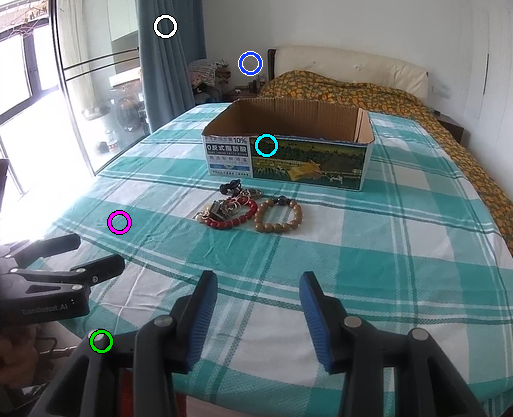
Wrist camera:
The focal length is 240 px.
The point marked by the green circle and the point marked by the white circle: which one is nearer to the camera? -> point marked by the green circle
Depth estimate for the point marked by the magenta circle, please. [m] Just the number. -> 0.339
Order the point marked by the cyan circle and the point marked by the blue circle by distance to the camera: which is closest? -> point marked by the cyan circle
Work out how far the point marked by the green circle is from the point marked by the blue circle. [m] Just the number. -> 2.855
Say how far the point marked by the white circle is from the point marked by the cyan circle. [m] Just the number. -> 1.949
